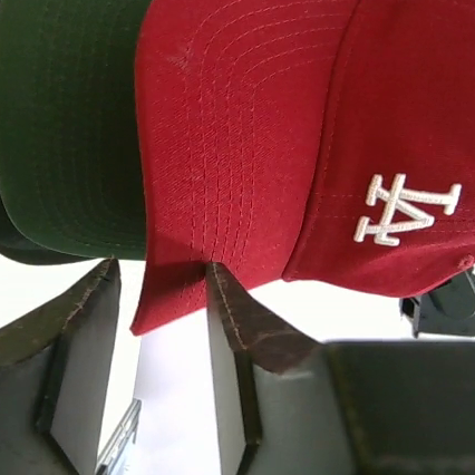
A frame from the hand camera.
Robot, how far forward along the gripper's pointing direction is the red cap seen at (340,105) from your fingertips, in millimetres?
roughly 44mm
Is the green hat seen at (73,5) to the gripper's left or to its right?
left
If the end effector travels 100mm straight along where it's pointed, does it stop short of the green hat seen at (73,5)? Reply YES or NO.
NO
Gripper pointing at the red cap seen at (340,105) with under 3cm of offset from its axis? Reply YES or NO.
NO
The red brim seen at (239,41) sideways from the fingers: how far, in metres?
0.023m right
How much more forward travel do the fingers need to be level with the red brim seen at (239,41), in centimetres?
roughly 4.1cm
